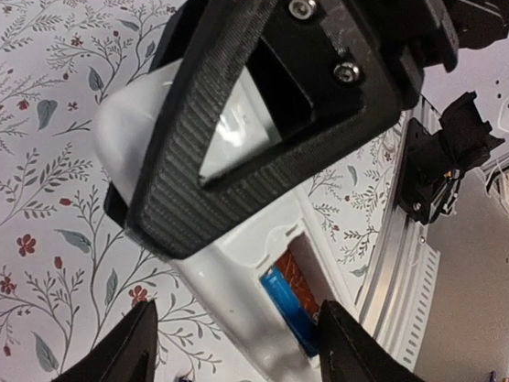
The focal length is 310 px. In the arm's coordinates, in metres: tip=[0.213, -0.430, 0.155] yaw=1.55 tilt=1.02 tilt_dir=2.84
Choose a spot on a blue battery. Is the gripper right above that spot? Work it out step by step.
Blue battery: at (275, 285)
Spot straight below the gripper: (238, 319)
Gap right in the image ≈ 0.004 m
Gap up in the image ≈ 0.010 m
Image right, in the arm's axes = (cos(yaw), sin(yaw)) = (cos(1.55), sin(1.55)) = (0.021, 1.000)
Image up, in the arm's axes = (-sin(yaw), cos(yaw)) = (-1.000, 0.021)
Move = gap right × image right + gap up × image up = 0.004 × (0.021, 1.000) + 0.010 × (-1.000, 0.021) = (-0.010, 0.004) m
Target = tip + move = (0.213, -0.430) + (-0.010, 0.004) = (0.203, -0.426) m
Length of the move = √((-0.010)² + 0.004²) = 0.011 m
Lined up (within 0.02 m)? 0.011 < 0.02, so yes
